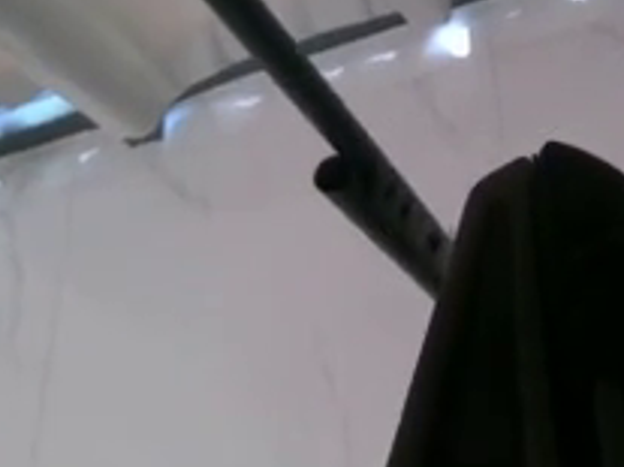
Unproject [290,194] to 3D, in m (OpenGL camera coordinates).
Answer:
(-0.026, 0.060, -1.542)

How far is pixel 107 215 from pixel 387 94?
0.51m

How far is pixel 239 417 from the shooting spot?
4.653 feet

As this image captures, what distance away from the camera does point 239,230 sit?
1556 millimetres

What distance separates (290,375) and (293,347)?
0.04 m

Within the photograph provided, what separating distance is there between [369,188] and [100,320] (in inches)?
43.42

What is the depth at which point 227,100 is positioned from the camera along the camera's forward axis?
1.68 metres

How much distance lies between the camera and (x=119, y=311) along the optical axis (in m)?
1.60

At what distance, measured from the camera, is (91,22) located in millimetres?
1591

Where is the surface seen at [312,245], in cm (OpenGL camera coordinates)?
(0.6, -1.9, -148.4)

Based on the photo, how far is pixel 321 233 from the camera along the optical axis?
1484 mm

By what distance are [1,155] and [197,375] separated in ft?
2.11

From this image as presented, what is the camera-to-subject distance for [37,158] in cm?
181.8

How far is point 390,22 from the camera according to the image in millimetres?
1583

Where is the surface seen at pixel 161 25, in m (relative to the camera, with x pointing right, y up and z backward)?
(-0.238, 0.339, -1.644)

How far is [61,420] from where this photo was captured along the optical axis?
1.56 metres

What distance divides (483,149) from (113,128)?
64.5 centimetres
